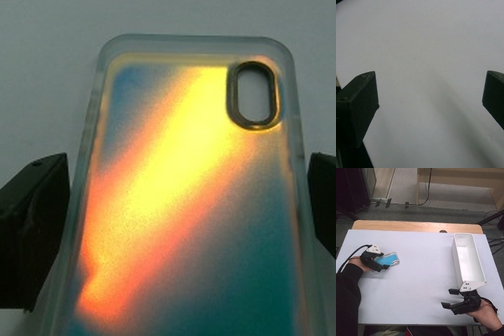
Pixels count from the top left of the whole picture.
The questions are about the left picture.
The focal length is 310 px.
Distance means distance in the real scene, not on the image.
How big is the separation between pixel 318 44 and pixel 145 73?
83mm

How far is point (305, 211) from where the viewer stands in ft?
0.284

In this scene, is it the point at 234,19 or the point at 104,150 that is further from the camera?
the point at 234,19

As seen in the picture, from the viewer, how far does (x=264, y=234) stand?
8.4 cm

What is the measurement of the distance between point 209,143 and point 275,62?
3.8cm

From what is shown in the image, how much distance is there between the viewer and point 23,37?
0.137 m

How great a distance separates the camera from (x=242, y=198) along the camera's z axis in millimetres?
87

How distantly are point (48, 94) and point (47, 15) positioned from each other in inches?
1.89

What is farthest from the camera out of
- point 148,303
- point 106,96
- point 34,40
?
point 34,40

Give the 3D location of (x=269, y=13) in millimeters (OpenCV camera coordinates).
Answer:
(47, -72, 145)

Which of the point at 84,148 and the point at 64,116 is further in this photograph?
the point at 64,116

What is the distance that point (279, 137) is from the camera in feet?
0.306

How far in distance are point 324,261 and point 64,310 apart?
6.9 cm

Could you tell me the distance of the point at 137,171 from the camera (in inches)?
3.68

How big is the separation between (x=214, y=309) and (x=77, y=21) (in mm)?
133

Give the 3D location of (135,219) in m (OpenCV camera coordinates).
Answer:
(-0.009, 0.015, 0.087)

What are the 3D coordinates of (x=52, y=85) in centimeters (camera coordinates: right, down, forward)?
(-4.8, -3.4, 12.5)

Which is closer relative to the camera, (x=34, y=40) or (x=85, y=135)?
(x=85, y=135)

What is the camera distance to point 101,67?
115mm

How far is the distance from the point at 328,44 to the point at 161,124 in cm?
9.0

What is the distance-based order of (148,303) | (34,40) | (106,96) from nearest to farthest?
(148,303) → (106,96) → (34,40)

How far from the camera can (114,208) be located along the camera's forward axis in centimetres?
8.9

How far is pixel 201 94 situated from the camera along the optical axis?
100mm
